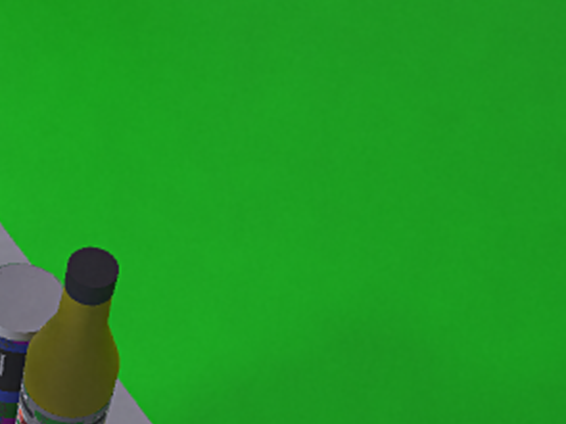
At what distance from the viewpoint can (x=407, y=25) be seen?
8.917 feet

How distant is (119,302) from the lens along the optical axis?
197.3 centimetres

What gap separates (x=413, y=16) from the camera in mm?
2748

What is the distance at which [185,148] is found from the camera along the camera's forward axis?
226.9 centimetres

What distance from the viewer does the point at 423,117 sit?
8.239 feet

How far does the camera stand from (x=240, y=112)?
7.813 ft
